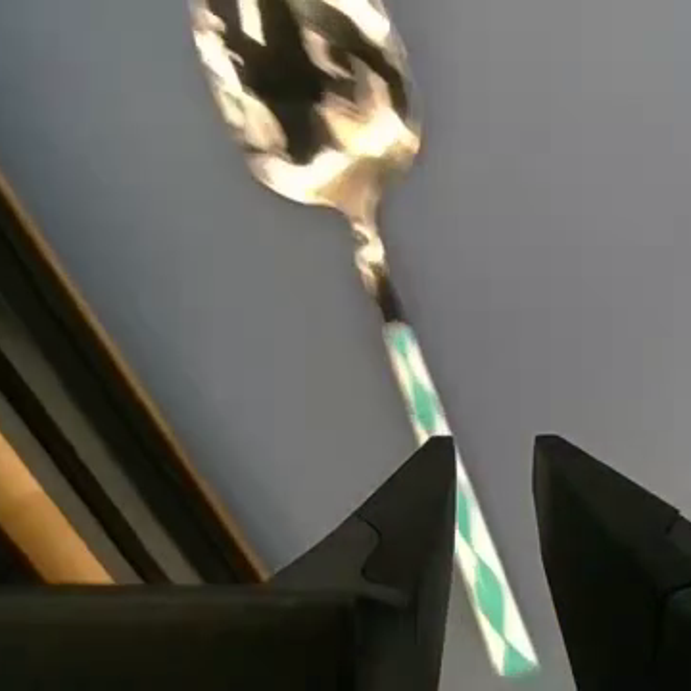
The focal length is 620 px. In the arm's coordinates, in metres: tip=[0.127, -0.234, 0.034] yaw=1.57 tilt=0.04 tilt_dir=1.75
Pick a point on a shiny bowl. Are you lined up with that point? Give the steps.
Shiny bowl: pixel (308, 96)
Where the gripper would land: (471, 383)
Gap right in the picture ≈ -0.033 m
Gap up in the picture ≈ 0.061 m
Picture right, in the arm's axes = (cos(yaw), sin(yaw)) = (cos(1.57), sin(1.57)) = (0.001, 1.000)
Picture up, in the arm's axes = (-sin(yaw), cos(yaw)) = (-1.000, 0.001)
Move = gap right × picture right + gap up × picture up = -0.033 × (0.001, 1.000) + 0.061 × (-1.000, 0.001) = (-0.061, -0.033) m
Target = tip + move = (0.127, -0.234) + (-0.061, -0.033) = (0.066, -0.267) m
Distance to move = √((-0.061)² + (-0.033)²) = 0.069 m
Lined up (within 0.02 m)? 0.069 ≥ 0.02, so no
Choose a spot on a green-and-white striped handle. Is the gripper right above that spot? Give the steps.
Green-and-white striped handle: pixel (425, 407)
Where the gripper would land: (471, 383)
Gap right in the picture ≈ -0.011 m
Gap up in the picture ≈ -0.006 m
Picture right, in the arm's axes = (cos(yaw), sin(yaw)) = (cos(1.57), sin(1.57)) = (0.001, 1.000)
Picture up, in the arm's axes = (-sin(yaw), cos(yaw)) = (-1.000, 0.001)
Move = gap right × picture right + gap up × picture up = -0.011 × (0.001, 1.000) + (-0.006) × (-1.000, 0.001) = (0.006, -0.011) m
Target = tip + move = (0.127, -0.234) + (0.006, -0.011) = (0.133, -0.245) m
Distance to move = √(0.006² + (-0.011)²) = 0.013 m
Lined up (within 0.02 m)? 0.013 < 0.02, so yes
